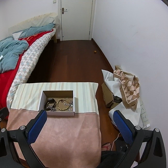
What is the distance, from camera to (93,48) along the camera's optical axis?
5.940 feet

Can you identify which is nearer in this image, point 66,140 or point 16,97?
point 66,140

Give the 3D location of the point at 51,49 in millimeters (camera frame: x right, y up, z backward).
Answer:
(-772, 854, -1694)

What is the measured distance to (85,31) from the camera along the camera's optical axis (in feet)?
6.353

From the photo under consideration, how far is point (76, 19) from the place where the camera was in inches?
63.06

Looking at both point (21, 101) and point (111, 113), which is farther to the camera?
point (111, 113)

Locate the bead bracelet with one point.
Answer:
[63,105]

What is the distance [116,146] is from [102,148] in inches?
6.26

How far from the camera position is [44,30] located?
4.181 ft

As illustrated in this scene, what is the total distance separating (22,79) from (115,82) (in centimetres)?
91.7

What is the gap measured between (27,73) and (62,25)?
73.04 inches

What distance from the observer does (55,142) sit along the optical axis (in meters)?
0.296

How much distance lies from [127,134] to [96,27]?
2.209m

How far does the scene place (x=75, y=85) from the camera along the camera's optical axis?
524mm

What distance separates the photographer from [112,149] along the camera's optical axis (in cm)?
58.1

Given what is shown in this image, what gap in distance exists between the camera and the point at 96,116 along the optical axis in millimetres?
411

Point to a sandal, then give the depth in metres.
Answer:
(106,146), 0.591 metres

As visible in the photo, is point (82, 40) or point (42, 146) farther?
point (82, 40)

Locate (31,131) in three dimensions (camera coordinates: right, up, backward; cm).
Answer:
(-5.5, -5.0, -5.9)
